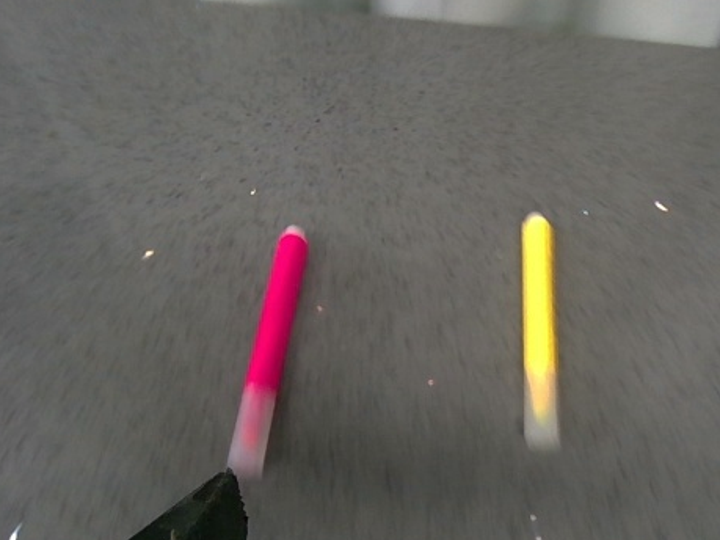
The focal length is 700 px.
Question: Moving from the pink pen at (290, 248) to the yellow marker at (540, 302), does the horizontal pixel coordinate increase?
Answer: yes

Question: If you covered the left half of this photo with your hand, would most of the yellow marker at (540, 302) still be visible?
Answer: yes

